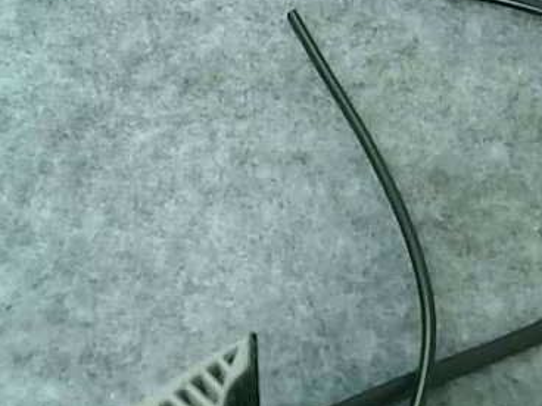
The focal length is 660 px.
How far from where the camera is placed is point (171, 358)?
0.537 ft

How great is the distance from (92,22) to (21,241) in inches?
2.64

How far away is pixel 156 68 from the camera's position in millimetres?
194

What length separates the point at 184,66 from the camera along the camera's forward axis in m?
0.195

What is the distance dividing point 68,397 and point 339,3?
136 mm

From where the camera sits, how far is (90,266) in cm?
17.1

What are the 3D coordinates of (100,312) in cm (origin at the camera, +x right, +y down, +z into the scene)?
(-4.2, 2.7, 16.7)

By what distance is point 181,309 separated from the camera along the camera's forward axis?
0.168 metres

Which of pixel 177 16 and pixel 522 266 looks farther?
pixel 177 16

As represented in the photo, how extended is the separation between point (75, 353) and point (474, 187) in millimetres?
115

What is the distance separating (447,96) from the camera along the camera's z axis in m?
0.197

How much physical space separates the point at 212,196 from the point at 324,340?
0.160 ft

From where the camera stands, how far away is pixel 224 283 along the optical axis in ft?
0.563

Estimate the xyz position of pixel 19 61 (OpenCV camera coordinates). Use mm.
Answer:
(-68, -39, 191)

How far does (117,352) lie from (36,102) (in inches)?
2.84

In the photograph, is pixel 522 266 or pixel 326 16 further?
pixel 326 16

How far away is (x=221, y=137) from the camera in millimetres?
187

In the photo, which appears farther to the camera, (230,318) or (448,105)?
(448,105)

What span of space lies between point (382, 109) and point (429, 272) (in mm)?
51

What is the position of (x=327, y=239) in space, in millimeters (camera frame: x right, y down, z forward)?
(15, 10, 178)

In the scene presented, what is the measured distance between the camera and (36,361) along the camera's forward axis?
0.162m
